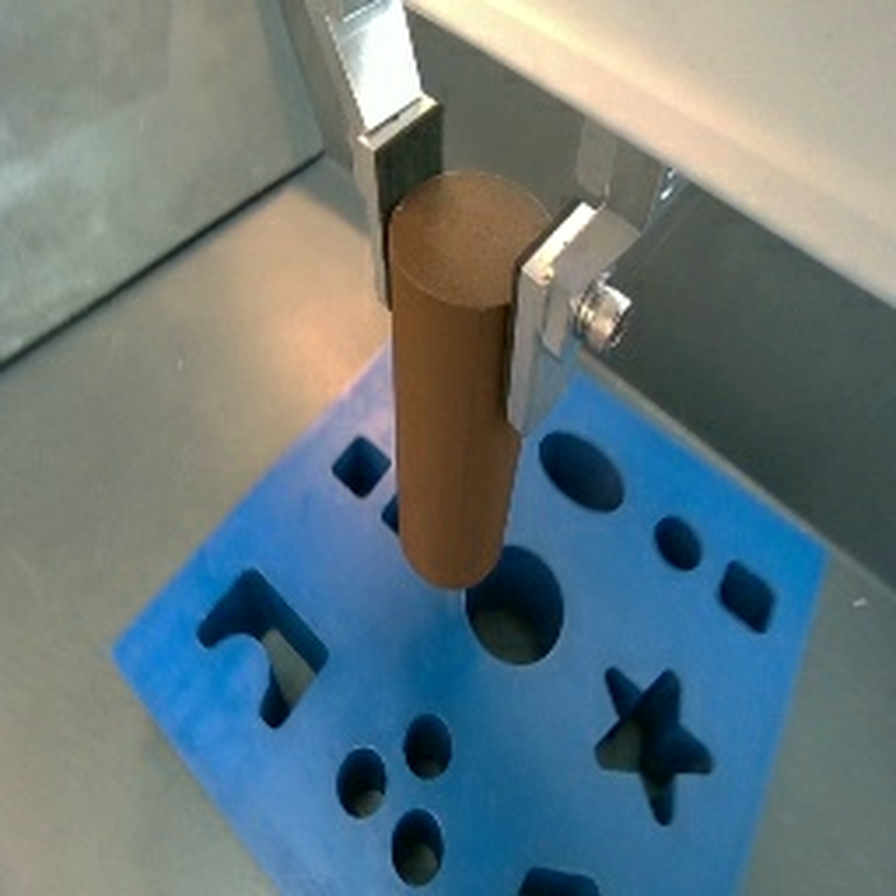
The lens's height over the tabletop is 26.8 centimetres.
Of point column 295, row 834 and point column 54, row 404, point column 295, row 834 is higher.
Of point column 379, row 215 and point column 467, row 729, point column 379, row 215 is higher.
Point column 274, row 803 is 5.1 centimetres above the tabletop.
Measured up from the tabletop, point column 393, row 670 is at 5.0 centimetres.
